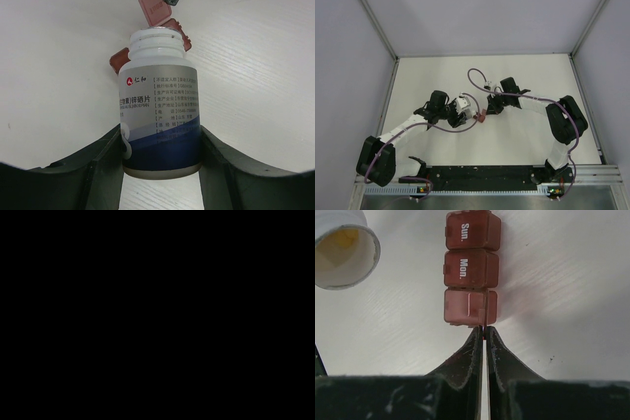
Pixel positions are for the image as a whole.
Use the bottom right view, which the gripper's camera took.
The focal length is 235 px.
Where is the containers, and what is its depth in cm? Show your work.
Pixel: (471, 268)
Edges: (443, 269), (498, 269)
Size in pixels = 498 - 443 = 55 px
True size ~ 4.1 cm
Depth = focal length * true size / size in pixels = 235 * 4.1 / 55 = 17.5 cm
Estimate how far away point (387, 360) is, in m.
0.246
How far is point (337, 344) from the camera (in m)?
0.282
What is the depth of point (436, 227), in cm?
21.0
